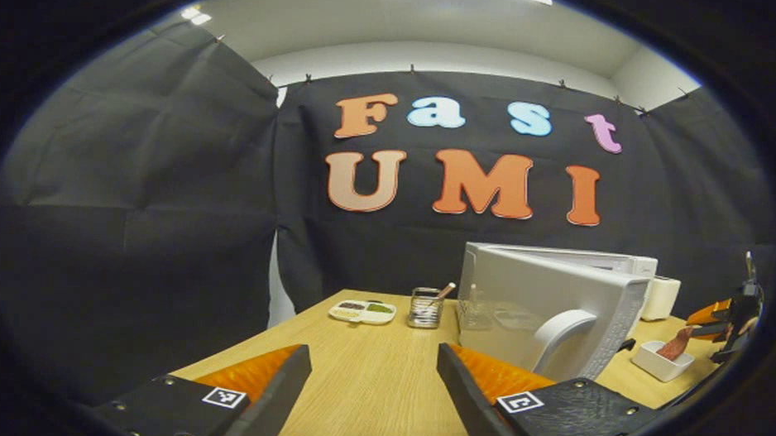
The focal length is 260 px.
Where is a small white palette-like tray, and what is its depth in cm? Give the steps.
Position in the image: (361, 312)
Endpoints: (330, 309), (394, 314)
Size in pixels = √((394 - 330)² + (314 - 309)²) = 64 px
Physical size ≈ 17.3 cm
Depth = focal length × physical size / size in pixels = 260 × 17.3 / 64 = 70.3 cm
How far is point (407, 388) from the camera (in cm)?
34.3
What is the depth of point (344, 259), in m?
1.07
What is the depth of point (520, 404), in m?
0.07
